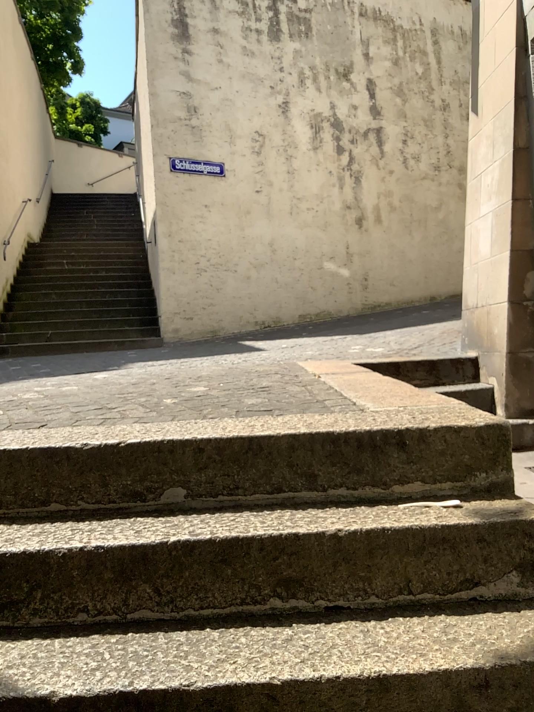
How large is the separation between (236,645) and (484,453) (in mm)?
828

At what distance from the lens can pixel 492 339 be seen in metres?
3.71

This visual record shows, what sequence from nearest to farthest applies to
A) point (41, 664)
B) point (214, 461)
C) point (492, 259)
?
point (41, 664) → point (214, 461) → point (492, 259)

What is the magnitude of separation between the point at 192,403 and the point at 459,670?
133cm

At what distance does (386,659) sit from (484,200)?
3.24 meters

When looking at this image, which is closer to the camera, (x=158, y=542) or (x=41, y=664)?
(x=41, y=664)

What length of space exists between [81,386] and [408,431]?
161 centimetres

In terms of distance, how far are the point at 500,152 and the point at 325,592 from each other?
123 inches

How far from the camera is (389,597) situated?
1382mm

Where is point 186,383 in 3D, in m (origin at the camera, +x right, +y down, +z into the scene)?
(-0.37, 0.13, 2.67)

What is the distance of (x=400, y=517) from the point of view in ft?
4.72

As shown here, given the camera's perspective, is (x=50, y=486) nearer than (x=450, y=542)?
No

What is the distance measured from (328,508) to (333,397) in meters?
0.68

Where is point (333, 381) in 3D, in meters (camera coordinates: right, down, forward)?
(0.27, 0.11, 2.47)

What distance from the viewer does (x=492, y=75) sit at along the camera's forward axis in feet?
11.8

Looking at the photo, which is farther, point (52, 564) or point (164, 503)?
point (164, 503)

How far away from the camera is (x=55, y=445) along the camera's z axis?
161 centimetres

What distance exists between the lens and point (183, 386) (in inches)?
103

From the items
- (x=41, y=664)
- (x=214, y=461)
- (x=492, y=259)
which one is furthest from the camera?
(x=492, y=259)

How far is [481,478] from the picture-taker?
163cm

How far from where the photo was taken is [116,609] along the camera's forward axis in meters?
1.36

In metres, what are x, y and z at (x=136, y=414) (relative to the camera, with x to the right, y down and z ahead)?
(-0.45, 0.20, 2.03)

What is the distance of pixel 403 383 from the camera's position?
7.45ft
